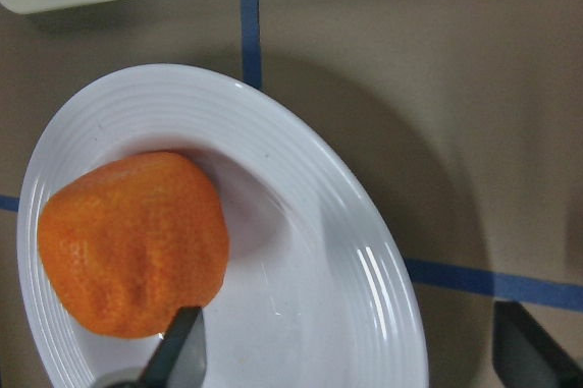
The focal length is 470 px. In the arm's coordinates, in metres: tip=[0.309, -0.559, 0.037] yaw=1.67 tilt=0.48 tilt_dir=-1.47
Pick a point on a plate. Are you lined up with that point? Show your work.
Plate: at (314, 309)
Spot straight below the gripper: (363, 299)
Offset right in the image ≈ -0.030 m
Offset up in the image ≈ -0.017 m
Image right, in the arm's axes = (cos(yaw), sin(yaw)) = (cos(1.67), sin(1.67)) = (-0.099, 0.995)
Image up, in the arm's axes = (-sin(yaw), cos(yaw)) = (-0.995, -0.099)
Move = offset right · image right + offset up · image up = -0.030 · (-0.099, 0.995) + (-0.017) · (-0.995, -0.099) = (0.020, -0.028) m
Goal = tip + move = (0.309, -0.559) + (0.020, -0.028) = (0.329, -0.587) m
Length of the move = √(0.020² + (-0.028)²) = 0.034 m
Lined up (within 0.02 m)? 0.034 ≥ 0.02, so no
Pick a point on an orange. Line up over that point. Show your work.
Orange: at (133, 240)
Spot straight below the gripper: (363, 299)
Offset right in the image ≈ -0.076 m
Offset up in the image ≈ 0.023 m
Image right, in the arm's axes = (cos(yaw), sin(yaw)) = (cos(1.67), sin(1.67)) = (-0.099, 0.995)
Image up, in the arm's axes = (-sin(yaw), cos(yaw)) = (-0.995, -0.099)
Move = offset right · image right + offset up · image up = -0.076 · (-0.099, 0.995) + 0.023 · (-0.995, -0.099) = (-0.015, -0.078) m
Goal = tip + move = (0.309, -0.559) + (-0.015, -0.078) = (0.294, -0.637) m
Length of the move = √((-0.015)² + (-0.078)²) = 0.079 m
Already lined up (within 0.02 m)? 0.079 ≥ 0.02, so no
